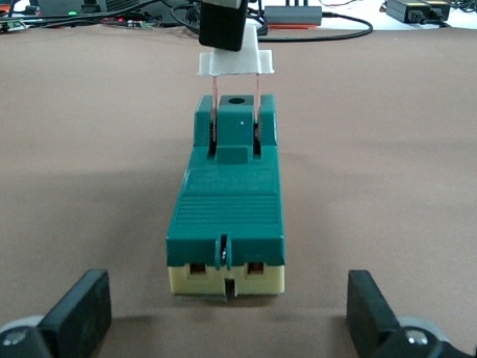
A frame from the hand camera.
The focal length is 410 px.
Give your best guess for how wide the load switch is. Measure in mm. Return JSON. Answer: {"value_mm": 42}
Checking: how far is the load switch from my camera right now? Measure in mm. Return JSON. Answer: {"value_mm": 155}
